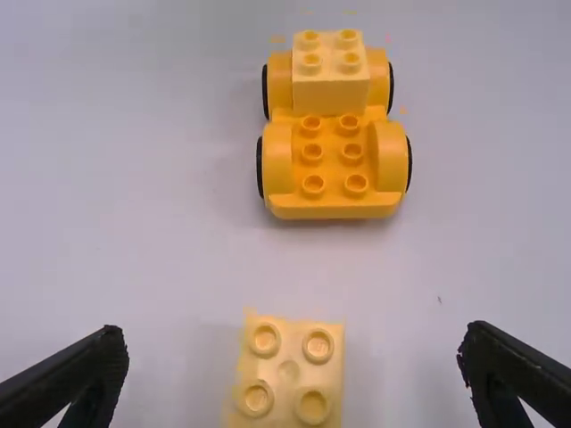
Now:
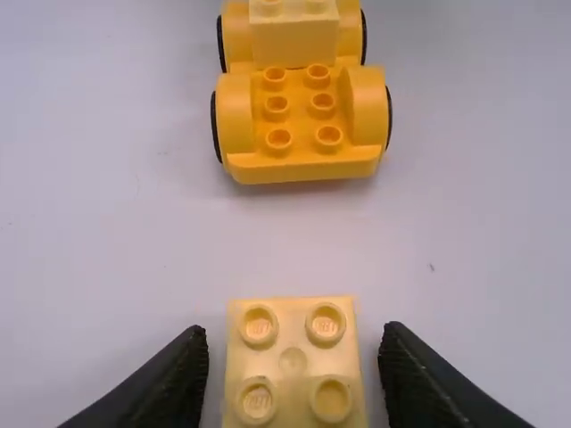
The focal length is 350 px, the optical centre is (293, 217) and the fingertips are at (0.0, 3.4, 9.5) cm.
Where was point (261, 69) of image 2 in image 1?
[300, 117]
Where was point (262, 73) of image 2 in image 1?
[300, 120]
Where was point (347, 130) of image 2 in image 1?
[372, 178]
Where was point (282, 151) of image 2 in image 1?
[316, 195]
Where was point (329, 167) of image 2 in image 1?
[355, 209]
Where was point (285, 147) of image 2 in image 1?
[318, 192]
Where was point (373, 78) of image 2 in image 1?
[396, 133]
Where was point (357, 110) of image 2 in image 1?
[381, 161]
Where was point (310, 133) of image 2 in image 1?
[341, 179]
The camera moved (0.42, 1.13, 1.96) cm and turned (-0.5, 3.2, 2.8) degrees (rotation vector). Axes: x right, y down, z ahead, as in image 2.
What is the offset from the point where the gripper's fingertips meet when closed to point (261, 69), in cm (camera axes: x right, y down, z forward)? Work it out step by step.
Match in image 1: (300, 117)
Lens distortion: small
Without the rotation = (300, 117) rotated by (0.5, -3.2, -2.8) degrees = (275, 114)
Disparity in y = 114 − 69 = 45 px
Pixels from centre = 114 − 217 = -103 px
Depth = (focal length × move down − pixels from centre × move ahead) ÷ disparity = (350 × 1.13 − (-103) × 1.96) ÷ 45 = (395.5 − (-201.88)) ÷ 45 = 597.38 ÷ 45 = 13.3 cm
Right of the camera = (x − centre x) × depth ÷ focal length = (261 − 293) × 13.3 ÷ 350 = -1.2 cm
Down from the camera = (y − centre y) × depth ÷ focal length = (69 − 217) × 13.3 ÷ 350 = -5.6 cm
Offset = (right, down, depth) − fingertips = (-1.2, -5.6, 13.3) − (0.0, 3.4, 9.5) = (-1.2, -9.0, 3.8) cm
Would the fingertips close on that exact spot? no
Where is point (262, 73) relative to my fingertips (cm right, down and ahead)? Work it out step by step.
Match in image 1: (300, 120)
Lens distortion: small
Without the rotation = (300, 120) rotated by (0.5, -3.2, -2.8) degrees = (276, 117)
Disparity in y = 117 − 73 = 44 px
Pixels from centre = 117 − 217 = -100 px
Depth = (focal length × move down − pixels from centre × move ahead) ÷ disparity = (350 × 1.13 − (-100) × 1.96) ÷ 44 = (395.5 − (-196)) ÷ 44 = 591.5 ÷ 44 = 13.4 cm
Right of the camera = (x − centre x) × depth ÷ focal length = (262 − 293) × 13.4 ÷ 350 = -1.2 cm
Down from the camera = (y − centre y) × depth ÷ focal length = (73 − 217) × 13.4 ÷ 350 = -5.5 cm
Offset = (right, down, depth) − fingertips = (-1.2, -5.5, 13.4) − (0.0, 3.4, 9.5) = (-1.2, -8.9, 3.9) cm
Would the fingertips close on that exact spot? no
